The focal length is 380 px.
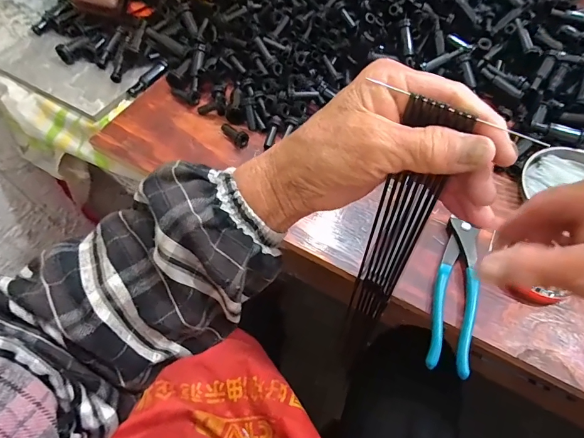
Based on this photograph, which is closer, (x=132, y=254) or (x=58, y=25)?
(x=132, y=254)

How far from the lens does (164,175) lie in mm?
239

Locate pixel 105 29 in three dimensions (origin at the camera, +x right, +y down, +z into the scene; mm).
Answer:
(-266, -272, 574)

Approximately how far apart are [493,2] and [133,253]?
61.3 centimetres

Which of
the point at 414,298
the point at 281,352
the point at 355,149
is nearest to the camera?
the point at 355,149

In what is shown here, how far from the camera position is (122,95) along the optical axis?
0.53 meters

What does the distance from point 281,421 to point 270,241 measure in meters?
0.29

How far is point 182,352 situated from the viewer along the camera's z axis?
26.2cm

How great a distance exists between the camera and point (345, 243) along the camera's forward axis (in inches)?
15.94

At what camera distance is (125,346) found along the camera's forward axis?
231mm

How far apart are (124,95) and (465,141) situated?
47.7 cm

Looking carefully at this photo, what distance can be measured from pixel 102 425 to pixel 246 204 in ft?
0.50

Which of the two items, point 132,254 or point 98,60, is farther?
point 98,60

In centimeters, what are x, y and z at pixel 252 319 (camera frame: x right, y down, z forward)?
(-7.0, 18.2, 70.8)

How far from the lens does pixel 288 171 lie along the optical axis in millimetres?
222

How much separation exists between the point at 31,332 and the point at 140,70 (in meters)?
0.41

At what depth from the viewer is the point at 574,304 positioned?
370 mm

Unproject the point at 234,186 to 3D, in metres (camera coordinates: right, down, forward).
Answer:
(-0.034, -0.020, 0.235)

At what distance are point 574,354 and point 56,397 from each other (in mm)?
413

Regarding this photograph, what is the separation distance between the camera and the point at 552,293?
361 millimetres

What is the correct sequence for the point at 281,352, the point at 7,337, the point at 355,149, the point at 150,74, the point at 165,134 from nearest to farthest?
the point at 355,149 < the point at 7,337 < the point at 165,134 < the point at 150,74 < the point at 281,352

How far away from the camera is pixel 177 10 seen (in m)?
0.55

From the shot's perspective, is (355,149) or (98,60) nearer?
(355,149)
